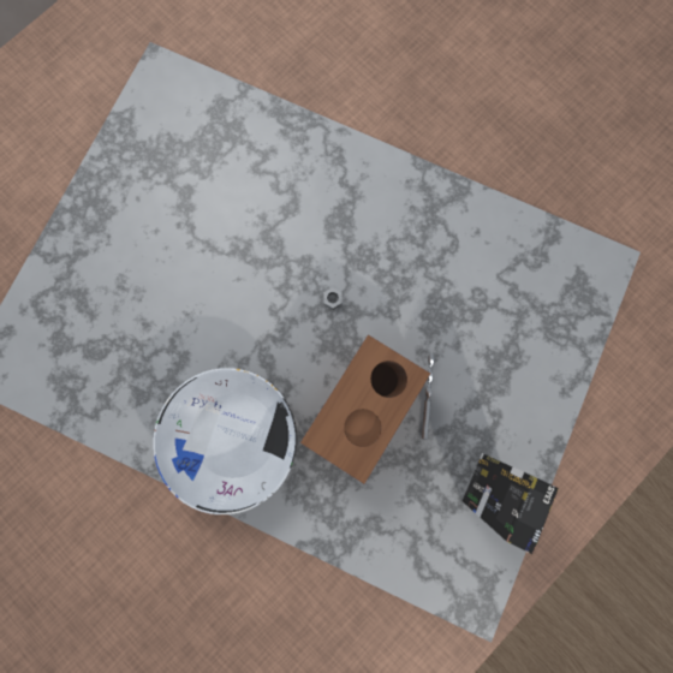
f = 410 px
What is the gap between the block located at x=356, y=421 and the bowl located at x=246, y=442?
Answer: About 0.004 metres.
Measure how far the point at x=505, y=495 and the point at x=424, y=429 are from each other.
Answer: About 0.084 metres.
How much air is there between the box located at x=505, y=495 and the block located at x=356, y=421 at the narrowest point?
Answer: About 0.081 metres.
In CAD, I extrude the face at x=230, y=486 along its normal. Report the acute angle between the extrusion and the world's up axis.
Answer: About 34 degrees.
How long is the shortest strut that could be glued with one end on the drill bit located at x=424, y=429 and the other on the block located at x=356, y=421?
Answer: About 0.007 metres.
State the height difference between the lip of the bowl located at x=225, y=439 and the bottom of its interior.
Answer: About 0.031 metres.
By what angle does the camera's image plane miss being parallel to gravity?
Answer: About 83 degrees.
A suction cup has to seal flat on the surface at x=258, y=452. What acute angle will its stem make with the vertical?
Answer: About 0 degrees.
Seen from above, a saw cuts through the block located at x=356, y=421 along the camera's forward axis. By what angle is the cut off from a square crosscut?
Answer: About 58 degrees.
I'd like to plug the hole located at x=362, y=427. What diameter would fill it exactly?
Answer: About 0.028 metres.
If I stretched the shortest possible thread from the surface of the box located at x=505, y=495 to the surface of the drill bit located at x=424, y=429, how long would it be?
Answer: About 0.047 metres.
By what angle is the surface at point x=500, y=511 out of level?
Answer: About 90 degrees.
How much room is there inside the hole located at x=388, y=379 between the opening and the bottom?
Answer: About 0.049 metres.
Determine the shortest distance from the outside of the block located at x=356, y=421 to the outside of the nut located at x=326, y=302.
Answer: About 0.038 metres.
